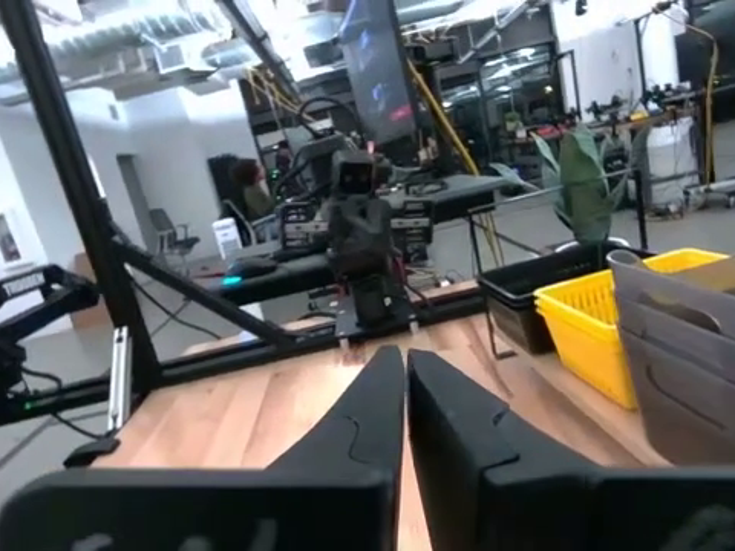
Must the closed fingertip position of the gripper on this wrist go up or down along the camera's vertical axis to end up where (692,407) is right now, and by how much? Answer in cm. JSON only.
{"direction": "down", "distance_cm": 5.1}

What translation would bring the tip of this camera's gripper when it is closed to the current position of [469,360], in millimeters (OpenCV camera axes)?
(114, 85, 499)

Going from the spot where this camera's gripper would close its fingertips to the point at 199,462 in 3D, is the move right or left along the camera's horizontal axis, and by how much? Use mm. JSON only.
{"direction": "left", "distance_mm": 186}

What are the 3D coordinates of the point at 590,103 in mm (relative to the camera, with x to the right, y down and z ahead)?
(1912, -1480, 4280)

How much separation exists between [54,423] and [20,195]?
4220 millimetres

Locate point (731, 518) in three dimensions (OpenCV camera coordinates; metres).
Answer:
(0.025, 0.017, 0.035)

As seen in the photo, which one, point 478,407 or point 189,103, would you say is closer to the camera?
point 478,407

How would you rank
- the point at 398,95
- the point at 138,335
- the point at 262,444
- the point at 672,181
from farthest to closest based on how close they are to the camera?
the point at 672,181, the point at 398,95, the point at 138,335, the point at 262,444

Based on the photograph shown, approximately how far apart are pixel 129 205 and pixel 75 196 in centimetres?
420.8

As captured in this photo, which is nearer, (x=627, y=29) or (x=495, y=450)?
(x=495, y=450)

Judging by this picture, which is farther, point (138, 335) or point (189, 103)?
point (189, 103)

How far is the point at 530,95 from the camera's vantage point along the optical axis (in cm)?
441.2

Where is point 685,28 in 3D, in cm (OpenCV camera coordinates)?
(239.5, -186.5, 375.3)

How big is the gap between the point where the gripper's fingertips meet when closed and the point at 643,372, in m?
0.251

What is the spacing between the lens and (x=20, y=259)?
13.778 ft

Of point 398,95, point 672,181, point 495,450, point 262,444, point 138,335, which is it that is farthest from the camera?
point 672,181

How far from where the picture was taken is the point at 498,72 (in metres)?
4.392

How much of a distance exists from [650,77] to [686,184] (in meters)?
0.953

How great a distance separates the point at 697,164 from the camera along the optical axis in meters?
3.694

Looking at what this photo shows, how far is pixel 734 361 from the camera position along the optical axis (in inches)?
8.79

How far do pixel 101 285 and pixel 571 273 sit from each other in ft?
2.103

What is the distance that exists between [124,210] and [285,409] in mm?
4473

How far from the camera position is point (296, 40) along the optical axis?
13.521 feet

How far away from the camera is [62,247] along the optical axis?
14.235 ft

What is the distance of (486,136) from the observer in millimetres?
4460

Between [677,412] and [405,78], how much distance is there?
1044 millimetres

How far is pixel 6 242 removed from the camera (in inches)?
163.68
